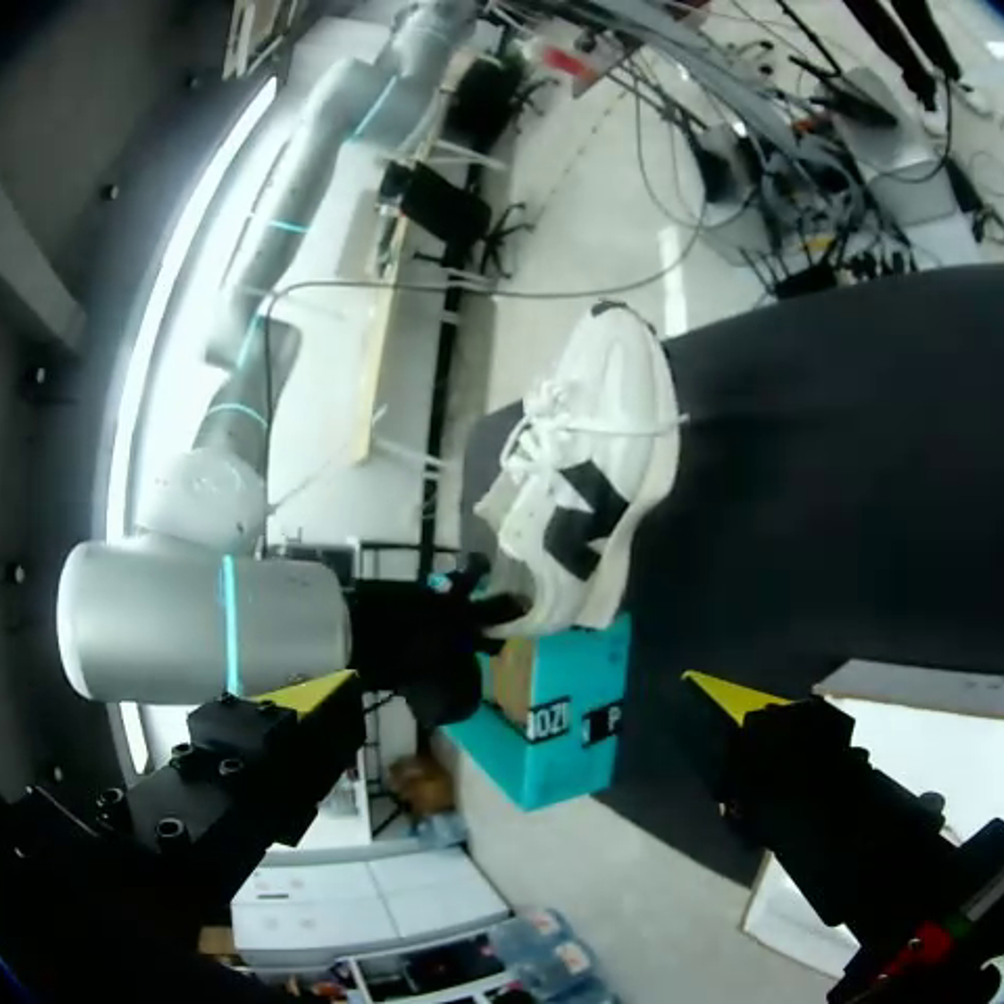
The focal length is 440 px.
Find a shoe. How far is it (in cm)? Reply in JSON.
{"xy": [590, 459], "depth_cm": 30.9}
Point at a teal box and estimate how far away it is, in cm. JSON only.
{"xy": [553, 762], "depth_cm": 52.3}
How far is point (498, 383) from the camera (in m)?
2.743
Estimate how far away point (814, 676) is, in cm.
35.3
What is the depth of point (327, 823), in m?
2.657
